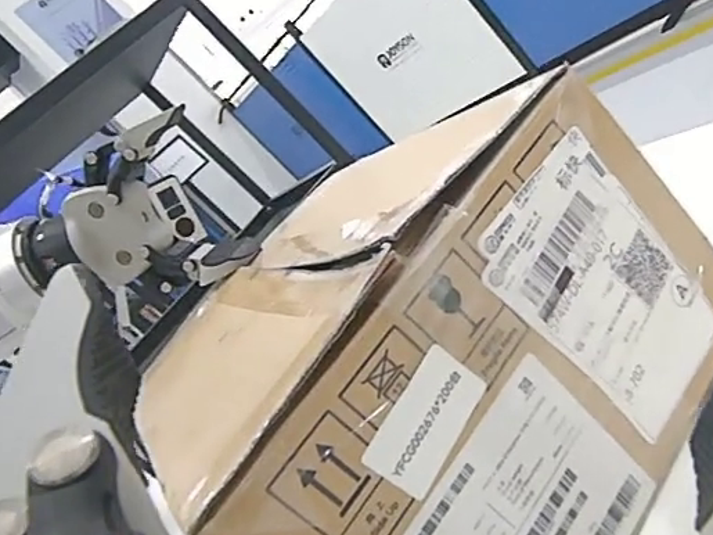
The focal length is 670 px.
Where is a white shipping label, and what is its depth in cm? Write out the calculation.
Pixel: (445, 392)
Opposite edges: (390, 480), (459, 363)
Apparent size = sqrt((459 - 390)**2 + (480 - 363)**2) = 136 px
Real size ~ 4.6 cm
Distance = focal length * real size / apparent size = 670 * 4.6 / 136 = 22.7 cm
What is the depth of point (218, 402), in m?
0.266
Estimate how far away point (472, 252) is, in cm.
26.1
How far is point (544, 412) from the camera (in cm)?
26.8
